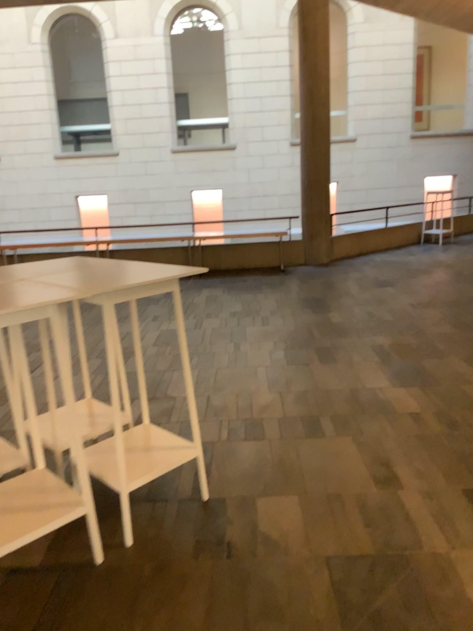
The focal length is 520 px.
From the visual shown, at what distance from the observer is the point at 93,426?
2928 mm

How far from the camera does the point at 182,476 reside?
111 inches

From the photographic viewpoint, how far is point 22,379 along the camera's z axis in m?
2.52

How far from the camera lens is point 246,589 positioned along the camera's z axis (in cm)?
206

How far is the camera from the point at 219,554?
7.41ft

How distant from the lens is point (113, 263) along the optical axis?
2568mm

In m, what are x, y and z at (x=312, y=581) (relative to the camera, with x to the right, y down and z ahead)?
(0.31, 1.08, 2.07)

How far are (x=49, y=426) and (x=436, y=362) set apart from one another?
10.4ft

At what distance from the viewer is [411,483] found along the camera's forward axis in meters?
2.71

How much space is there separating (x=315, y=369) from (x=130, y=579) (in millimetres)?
2644

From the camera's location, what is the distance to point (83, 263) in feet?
8.20

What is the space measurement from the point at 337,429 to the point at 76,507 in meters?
1.79

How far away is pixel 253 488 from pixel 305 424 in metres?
0.84

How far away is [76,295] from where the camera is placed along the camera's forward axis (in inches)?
85.5

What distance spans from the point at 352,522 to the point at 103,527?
1.17 m

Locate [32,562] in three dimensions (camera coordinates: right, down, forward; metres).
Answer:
(-0.88, 1.10, 2.27)

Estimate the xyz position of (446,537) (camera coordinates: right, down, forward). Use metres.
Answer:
(0.92, 1.00, 2.29)

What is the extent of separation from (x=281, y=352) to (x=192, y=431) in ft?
8.20
